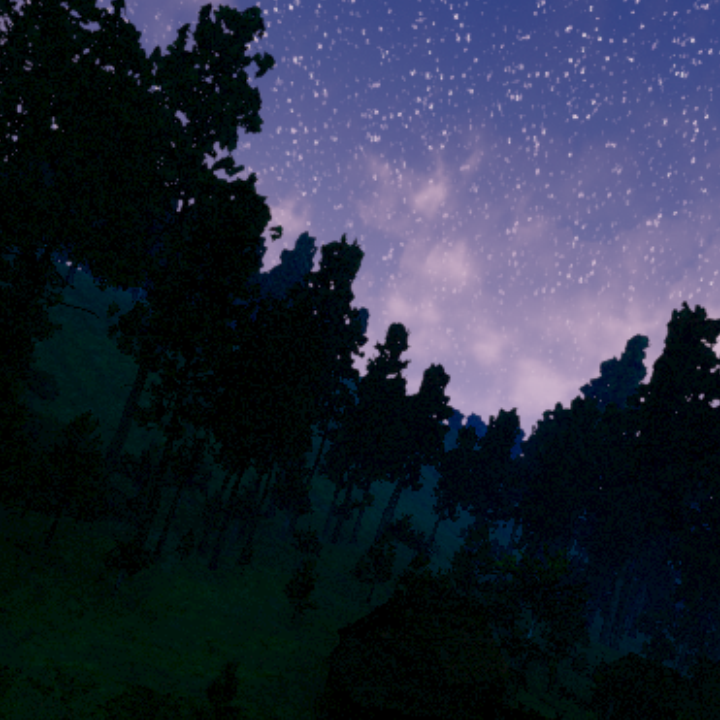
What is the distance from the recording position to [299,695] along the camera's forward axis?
39914 mm

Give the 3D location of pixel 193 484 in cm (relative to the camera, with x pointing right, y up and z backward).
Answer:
(-2141, -1625, -7642)

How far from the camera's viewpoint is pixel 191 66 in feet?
223

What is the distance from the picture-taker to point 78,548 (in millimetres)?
50018

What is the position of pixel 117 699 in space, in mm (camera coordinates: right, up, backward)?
(-13138, -18501, -30848)

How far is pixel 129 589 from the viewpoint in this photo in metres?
48.2

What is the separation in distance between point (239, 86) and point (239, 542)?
54547 millimetres

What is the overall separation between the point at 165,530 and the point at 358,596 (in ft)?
90.7

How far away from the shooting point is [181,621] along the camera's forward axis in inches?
1817

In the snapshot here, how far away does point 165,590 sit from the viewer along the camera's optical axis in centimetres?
5123

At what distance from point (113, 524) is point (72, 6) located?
52113 millimetres

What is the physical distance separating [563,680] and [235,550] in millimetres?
41590

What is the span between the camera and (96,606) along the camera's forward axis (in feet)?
140

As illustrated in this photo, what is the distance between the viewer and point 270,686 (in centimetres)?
3947

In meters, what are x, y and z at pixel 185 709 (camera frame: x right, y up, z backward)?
(-9.84, -19.80, -32.33)

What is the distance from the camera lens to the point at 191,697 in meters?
34.0

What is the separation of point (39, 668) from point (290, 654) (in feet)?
64.4

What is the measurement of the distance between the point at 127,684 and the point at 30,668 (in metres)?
5.34
